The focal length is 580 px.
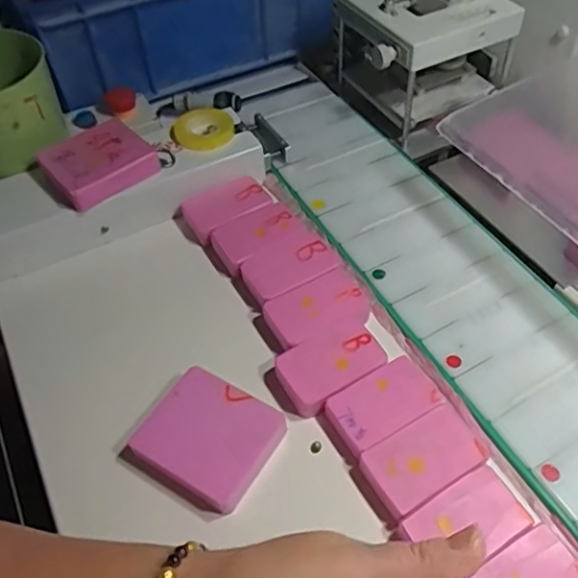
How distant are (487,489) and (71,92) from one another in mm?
574

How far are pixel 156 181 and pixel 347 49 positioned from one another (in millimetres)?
328

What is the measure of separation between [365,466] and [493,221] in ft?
0.932

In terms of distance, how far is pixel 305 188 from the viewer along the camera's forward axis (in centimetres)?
54.2

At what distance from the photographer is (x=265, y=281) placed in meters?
0.452

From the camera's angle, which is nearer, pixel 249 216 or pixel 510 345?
pixel 510 345

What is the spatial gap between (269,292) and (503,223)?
0.236 metres

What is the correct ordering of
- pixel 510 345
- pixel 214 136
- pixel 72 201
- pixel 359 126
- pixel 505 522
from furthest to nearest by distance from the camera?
pixel 359 126 → pixel 214 136 → pixel 72 201 → pixel 510 345 → pixel 505 522

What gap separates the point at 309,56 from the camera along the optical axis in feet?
2.324

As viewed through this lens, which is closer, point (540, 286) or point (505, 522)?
point (505, 522)

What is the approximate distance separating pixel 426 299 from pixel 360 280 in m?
0.055

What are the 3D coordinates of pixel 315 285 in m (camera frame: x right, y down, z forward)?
(0.021, -0.003, 0.444)

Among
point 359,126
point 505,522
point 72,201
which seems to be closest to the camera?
point 505,522

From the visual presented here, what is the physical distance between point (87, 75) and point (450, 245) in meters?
0.418

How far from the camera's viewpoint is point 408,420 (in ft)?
1.222

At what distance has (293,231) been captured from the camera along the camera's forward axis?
488 millimetres

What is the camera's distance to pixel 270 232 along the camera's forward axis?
486 mm

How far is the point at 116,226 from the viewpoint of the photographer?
1.678 ft

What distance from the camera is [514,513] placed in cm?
33.1

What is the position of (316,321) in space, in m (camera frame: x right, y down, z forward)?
(0.020, 0.023, 0.423)

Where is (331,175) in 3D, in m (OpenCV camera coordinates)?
(0.041, -0.108, 0.550)

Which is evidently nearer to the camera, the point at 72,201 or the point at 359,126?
the point at 72,201

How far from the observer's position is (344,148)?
57.4cm
